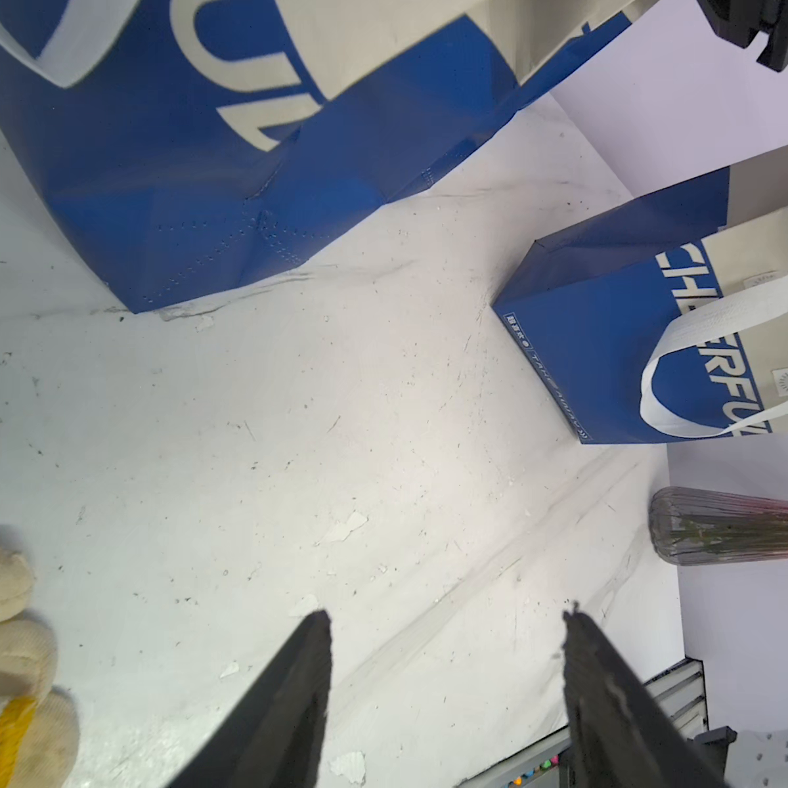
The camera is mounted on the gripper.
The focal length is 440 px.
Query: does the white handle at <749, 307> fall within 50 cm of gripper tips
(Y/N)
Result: Y
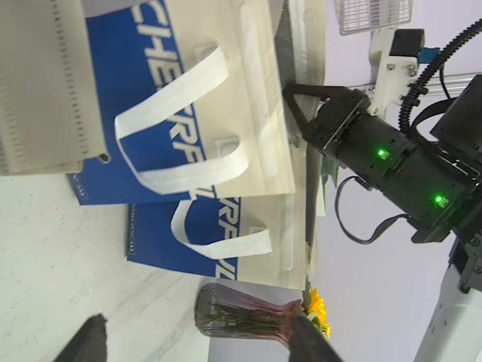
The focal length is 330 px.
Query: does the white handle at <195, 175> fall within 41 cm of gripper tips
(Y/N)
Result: Y
